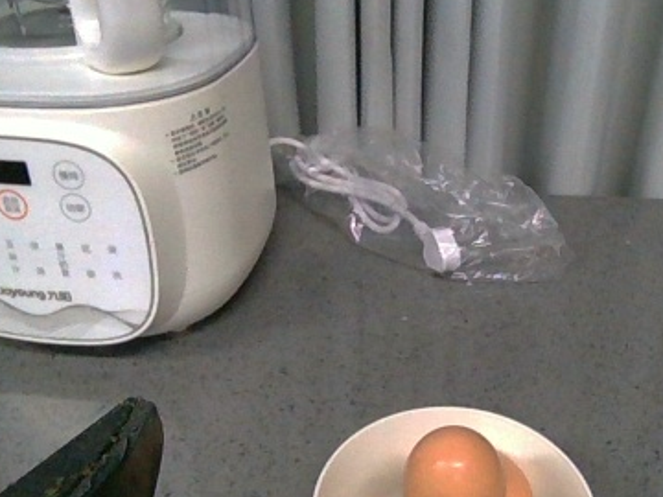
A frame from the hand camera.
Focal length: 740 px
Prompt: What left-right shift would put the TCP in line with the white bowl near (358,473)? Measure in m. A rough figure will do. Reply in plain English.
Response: 0.02m left, more or less.

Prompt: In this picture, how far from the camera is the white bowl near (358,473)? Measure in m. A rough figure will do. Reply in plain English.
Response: Depth: 0.34m.

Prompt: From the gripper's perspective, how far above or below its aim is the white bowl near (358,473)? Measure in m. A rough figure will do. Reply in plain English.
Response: Just 0.18m down.

